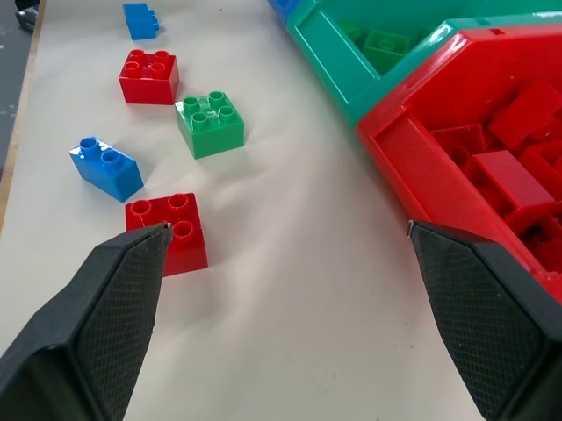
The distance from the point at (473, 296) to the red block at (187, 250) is 10.9 cm.
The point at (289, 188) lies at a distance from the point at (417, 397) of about 12.2 cm.
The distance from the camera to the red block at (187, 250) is 14.7 cm.
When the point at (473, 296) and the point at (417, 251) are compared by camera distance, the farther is the point at (417, 251).
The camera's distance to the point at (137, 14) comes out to 27.7 cm.
